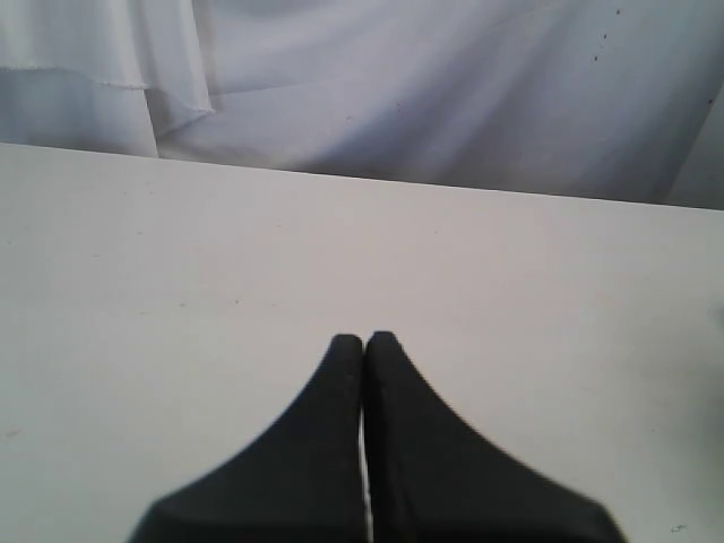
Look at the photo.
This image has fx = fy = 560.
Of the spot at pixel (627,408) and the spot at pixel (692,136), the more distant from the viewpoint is the spot at pixel (692,136).
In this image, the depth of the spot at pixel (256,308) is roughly 45cm.
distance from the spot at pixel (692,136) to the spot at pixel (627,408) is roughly 64cm
